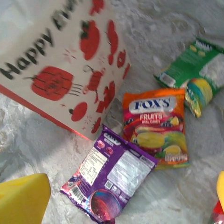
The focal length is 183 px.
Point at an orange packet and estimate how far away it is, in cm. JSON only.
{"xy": [156, 123], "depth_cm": 35.7}
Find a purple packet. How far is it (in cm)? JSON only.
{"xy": [108, 177], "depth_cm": 32.9}
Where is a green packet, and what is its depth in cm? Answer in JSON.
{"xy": [201, 70], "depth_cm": 36.7}
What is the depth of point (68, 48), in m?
0.23
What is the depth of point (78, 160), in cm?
39.3
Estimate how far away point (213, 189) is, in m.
0.32
